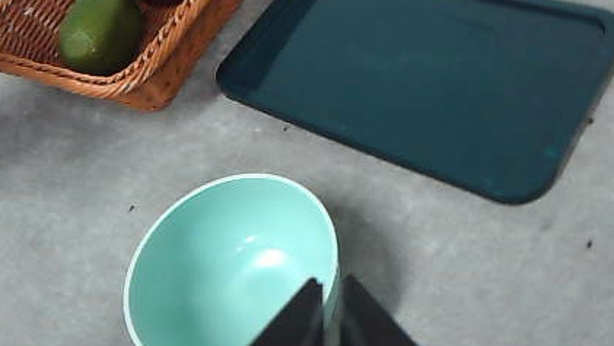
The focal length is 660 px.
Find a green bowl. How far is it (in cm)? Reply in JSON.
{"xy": [226, 256], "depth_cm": 40.6}
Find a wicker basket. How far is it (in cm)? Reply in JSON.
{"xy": [13, 41], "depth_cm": 56.1}
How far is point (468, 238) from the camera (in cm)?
38.6
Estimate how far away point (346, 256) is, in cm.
40.1
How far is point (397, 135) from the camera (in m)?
0.438
